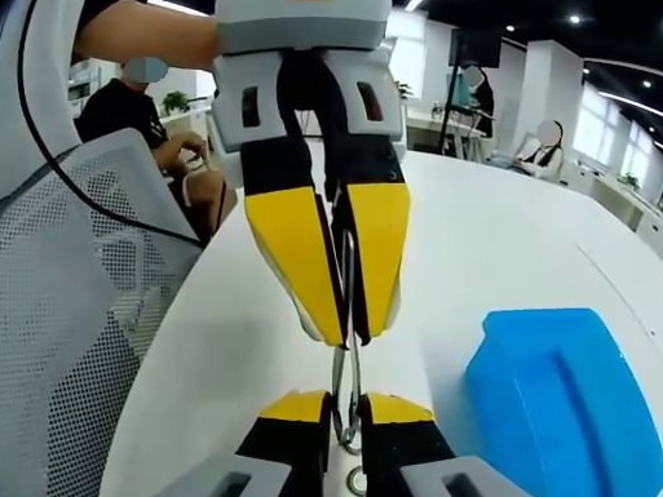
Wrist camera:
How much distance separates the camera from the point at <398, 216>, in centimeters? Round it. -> 8 centimeters.
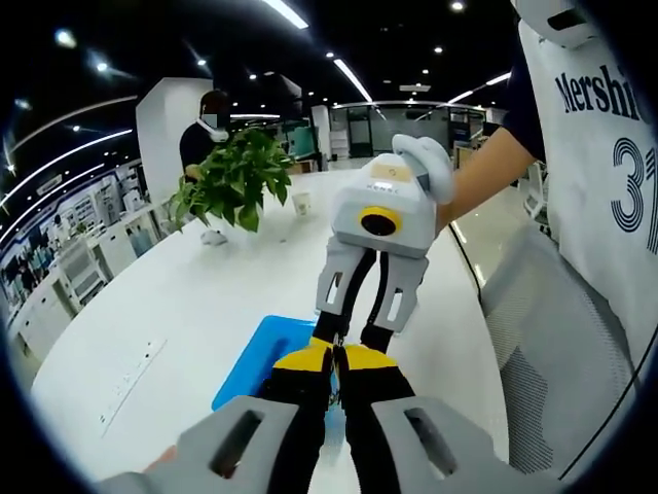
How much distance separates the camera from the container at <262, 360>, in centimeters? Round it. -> 27 centimeters.
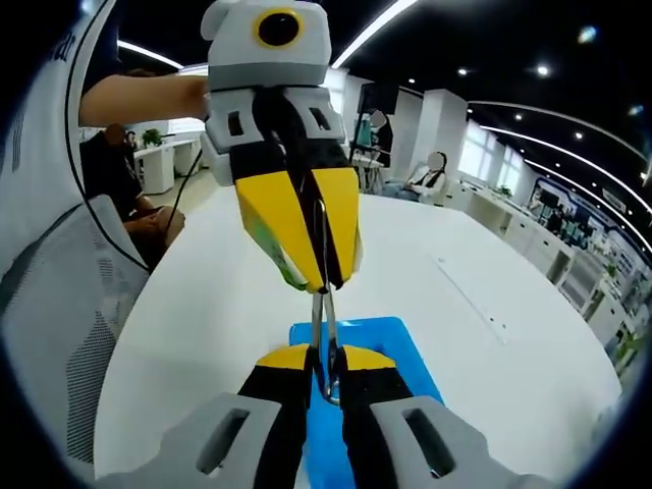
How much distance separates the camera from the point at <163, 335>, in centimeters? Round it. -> 19 centimeters.
